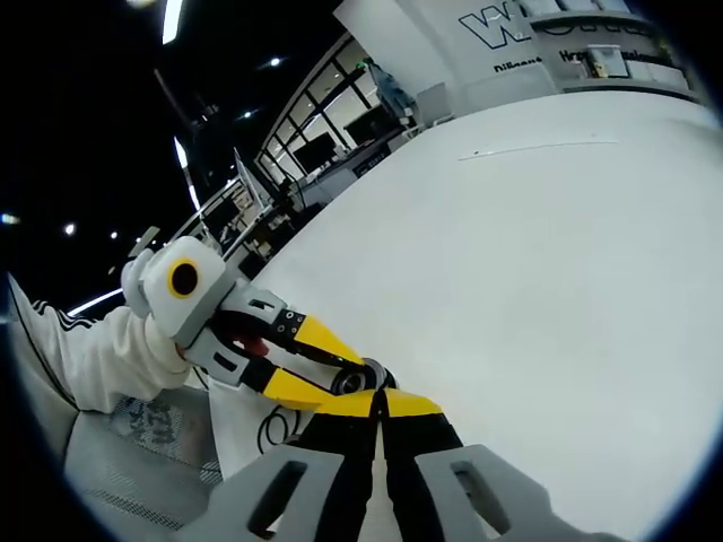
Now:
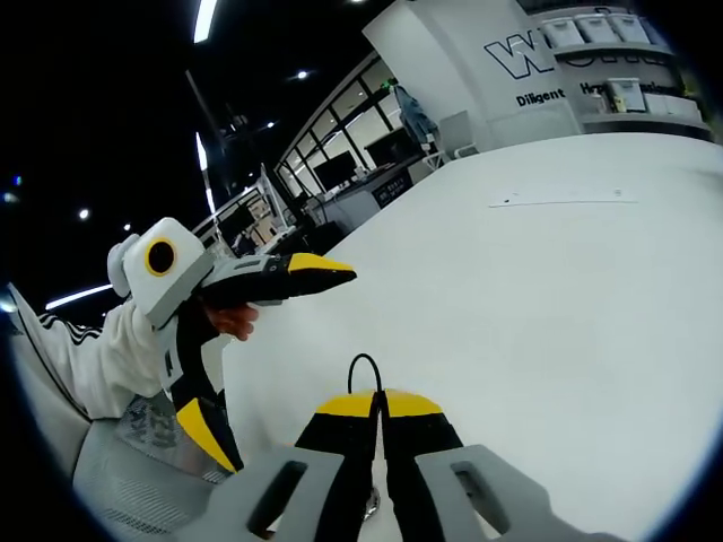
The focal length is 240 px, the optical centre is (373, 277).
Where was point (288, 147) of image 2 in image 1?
[267, 135]
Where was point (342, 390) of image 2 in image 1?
hidden
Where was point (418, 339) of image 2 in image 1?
[388, 290]
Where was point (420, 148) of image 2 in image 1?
[399, 122]
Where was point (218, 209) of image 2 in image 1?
[203, 205]
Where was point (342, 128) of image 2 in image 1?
[321, 111]
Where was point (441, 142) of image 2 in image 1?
[420, 116]
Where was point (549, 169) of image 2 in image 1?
[525, 123]
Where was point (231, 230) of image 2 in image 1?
[217, 224]
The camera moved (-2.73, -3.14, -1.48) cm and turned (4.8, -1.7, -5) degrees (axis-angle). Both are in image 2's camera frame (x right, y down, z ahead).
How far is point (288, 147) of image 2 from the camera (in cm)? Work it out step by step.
In image 1: (267, 135)
Lens distortion: too large to triangulate
Depth by eye ≈ 459.5 cm
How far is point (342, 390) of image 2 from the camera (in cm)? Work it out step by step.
In image 1: hidden, so can't triangulate
Depth by eye ≈ 22.9 cm
